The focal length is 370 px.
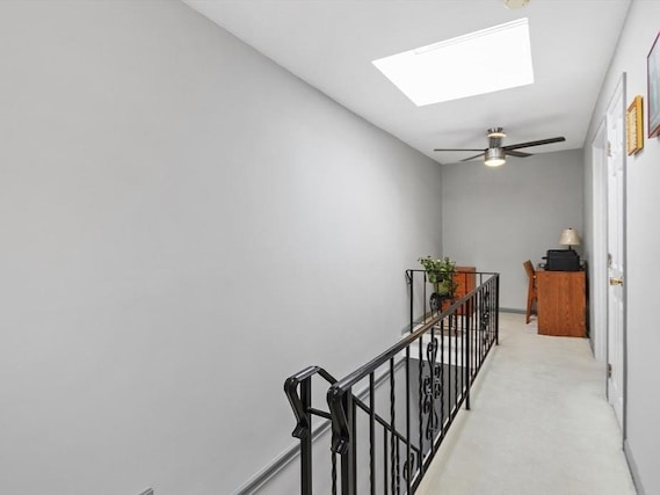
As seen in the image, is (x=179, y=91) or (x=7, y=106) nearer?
(x=7, y=106)

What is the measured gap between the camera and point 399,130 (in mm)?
4388

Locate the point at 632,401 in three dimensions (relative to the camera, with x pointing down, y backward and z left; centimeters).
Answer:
(81, -185, -159)

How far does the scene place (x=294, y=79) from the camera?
2.88 metres

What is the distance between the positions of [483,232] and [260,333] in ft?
15.8

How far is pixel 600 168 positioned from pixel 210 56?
140 inches

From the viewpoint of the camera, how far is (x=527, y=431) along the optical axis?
7.56 feet

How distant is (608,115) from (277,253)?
2638mm

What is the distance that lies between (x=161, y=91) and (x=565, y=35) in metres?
2.43

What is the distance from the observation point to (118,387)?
5.63ft

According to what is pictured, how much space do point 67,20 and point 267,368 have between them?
2140 mm

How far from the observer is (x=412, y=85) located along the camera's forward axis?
3.25 metres

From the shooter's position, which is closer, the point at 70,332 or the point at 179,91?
the point at 70,332

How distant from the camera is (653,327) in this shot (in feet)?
4.79

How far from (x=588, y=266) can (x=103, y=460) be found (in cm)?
495

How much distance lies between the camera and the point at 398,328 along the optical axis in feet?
15.3

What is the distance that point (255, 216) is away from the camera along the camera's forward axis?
98.4 inches

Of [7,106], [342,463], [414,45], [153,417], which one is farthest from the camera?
[414,45]

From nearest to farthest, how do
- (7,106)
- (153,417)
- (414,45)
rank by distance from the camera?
(7,106), (153,417), (414,45)

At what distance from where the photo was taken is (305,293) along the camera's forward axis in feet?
9.80

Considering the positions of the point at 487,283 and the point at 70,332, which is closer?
the point at 70,332

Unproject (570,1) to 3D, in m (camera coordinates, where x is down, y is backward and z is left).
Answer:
(-1.34, -1.93, -1.31)

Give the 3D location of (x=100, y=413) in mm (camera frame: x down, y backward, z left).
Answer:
(723, -1643, 999)
